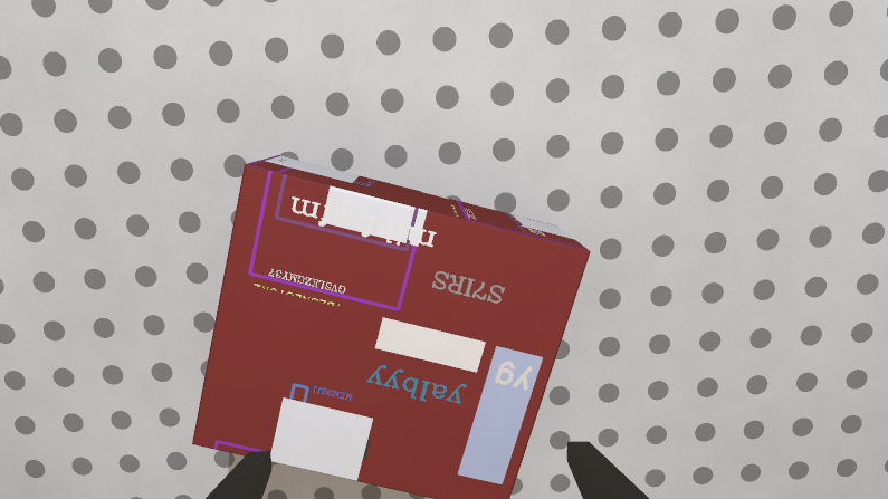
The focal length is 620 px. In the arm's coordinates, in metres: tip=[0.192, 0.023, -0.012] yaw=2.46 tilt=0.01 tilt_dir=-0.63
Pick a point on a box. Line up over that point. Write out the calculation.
Box: pixel (384, 333)
Going straight down, the gripper lands at: (418, 369)
Error right in the picture ~ -0.010 m
Error up in the picture ~ 0.012 m
Picture right, in the arm's axes = (cos(yaw), sin(yaw)) = (cos(2.46), sin(2.46)) = (-0.777, 0.630)
Picture up, in the arm's axes = (-sin(yaw), cos(yaw)) = (-0.630, -0.777)
Move = error right * picture right + error up * picture up = -0.010 * (-0.777, 0.630) + 0.012 * (-0.630, -0.777) = (0.000, -0.016) m
Goal = tip + move = (0.192, 0.023) + (0.000, -0.016) = (0.192, 0.007) m
Length of the move = sqrt(0.000**2 + (-0.016)**2) = 0.016 m
Lined up already (within 0.02 m)? 0.016 < 0.02, so yes
